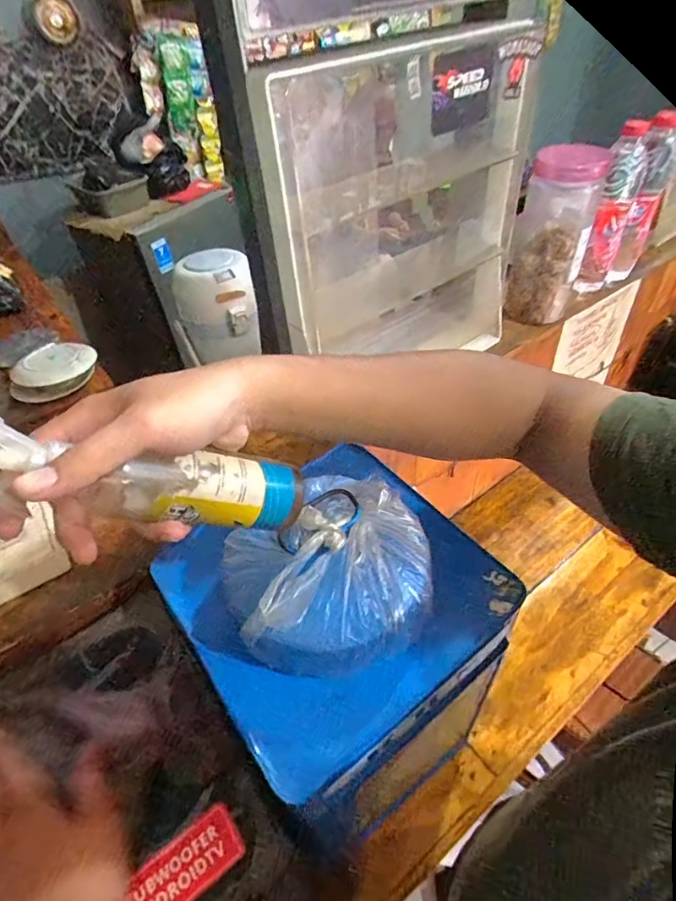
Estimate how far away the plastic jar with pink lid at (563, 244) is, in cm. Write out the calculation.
Endpoints: (579, 143), (527, 325)
True span ~ 25.7 cm
Span in pixels = sqrt((579 - 527)**2 + (325 - 143)**2) = 189 px
Focal length ~ 490 px
Distance from the camera = focal length * true span / span in pixels = 490 * 25.7 / 189 = 66.6 cm
